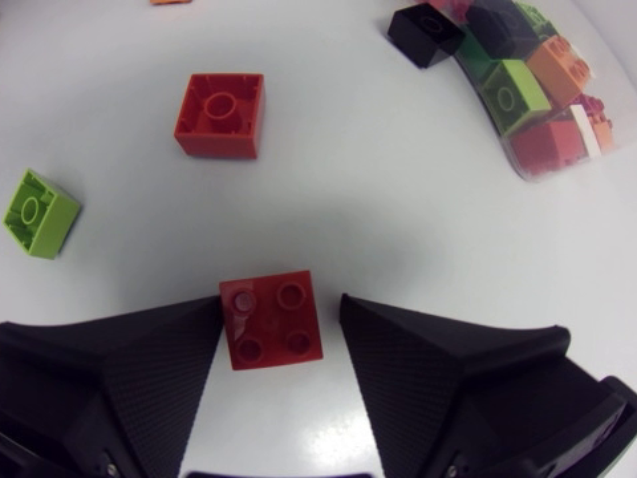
> Distance of the surface at <311, 255> from the lens (centimetres)? Roughly is fine. Don't use digits.
Twelve centimetres.
> Distance of the surface at <291, 270> from the lens (centimetres)? Roughly is fine. Don't use digits.
Twelve centimetres.
> Distance of the surface at <150, 278> from the lens (centimetres)? Roughly is fine. Don't use digits.
Eleven centimetres.
> Distance of the surface at <235, 356> from the lens (centimetres)? Roughly is fine. Don't use digits.
Nine centimetres.
> Distance of the surface at <39, 194> from the lens (centimetres)? Roughly is fine. Don't use digits.
Ten centimetres.
> Distance of the surface at <199, 161> from the lens (centimetres)? Roughly is fine. Don't use digits.
Twelve centimetres.
> So how far away from us is the surface at <431, 15> in this picture (centimetres)? Roughly is fine. Don't use digits.
Thirteen centimetres.
